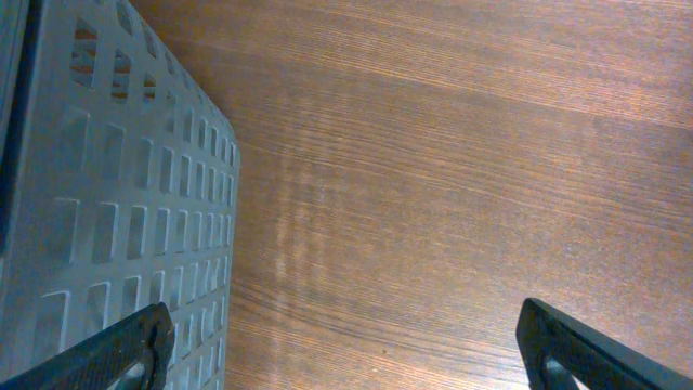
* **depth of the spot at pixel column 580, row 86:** 35.6 cm
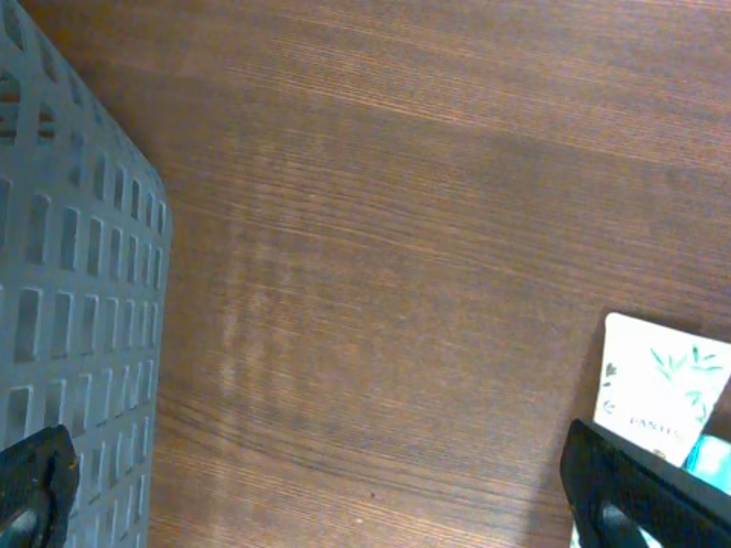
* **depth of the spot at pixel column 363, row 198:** 37.4 cm
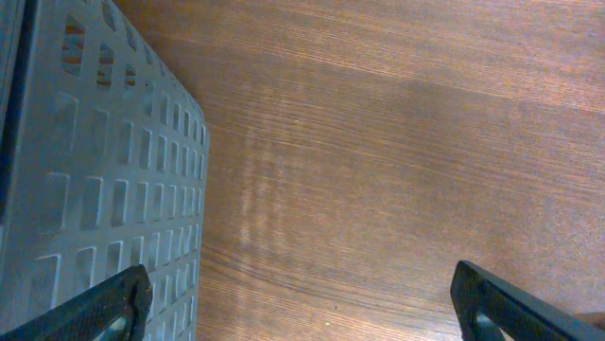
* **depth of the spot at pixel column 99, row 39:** 15.8 cm
